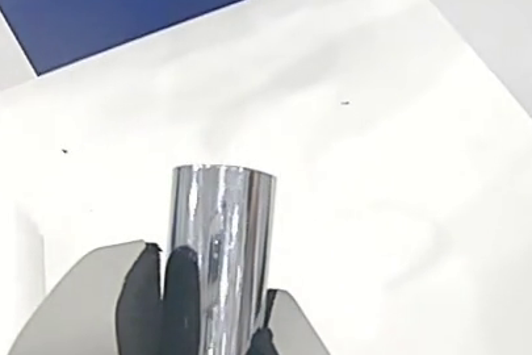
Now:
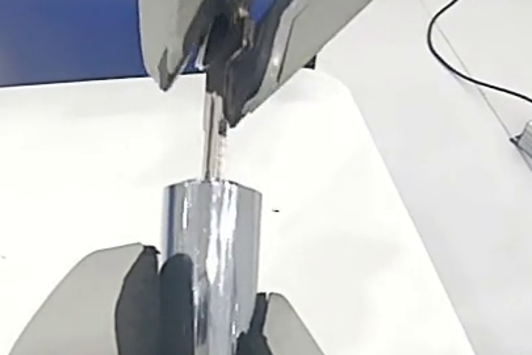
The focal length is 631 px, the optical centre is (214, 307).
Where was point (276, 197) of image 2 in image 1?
[345, 91]
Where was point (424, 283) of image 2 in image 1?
[520, 132]
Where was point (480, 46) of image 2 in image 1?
out of view
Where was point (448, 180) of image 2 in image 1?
out of view
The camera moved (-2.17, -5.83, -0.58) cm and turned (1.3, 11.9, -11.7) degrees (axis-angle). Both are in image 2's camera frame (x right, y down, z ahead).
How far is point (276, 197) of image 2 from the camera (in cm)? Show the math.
Match in image 1: (345, 91)
Lens distortion: small
Corrected for the turn = (345, 91) rotated by (-1.3, -11.9, 11.7) degrees = (251, 129)
Parallax in y = 129 - 197 = -68 px
Pixels from centre = 129 - 307 = -178 px
Depth = (focal length * move down - pixels from centre * move ahead) / parallax = (631 * (-5.83) - (-178) * (-0.58)) / (-68) = (-3678.73 - 103.24) / (-68) = -3781.97 / (-68) = 55.6 cm
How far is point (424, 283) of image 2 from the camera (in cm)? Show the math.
Match in image 1: (520, 132)
Lens distortion: too large to triangulate
Estimated depth ~ 49.1 cm
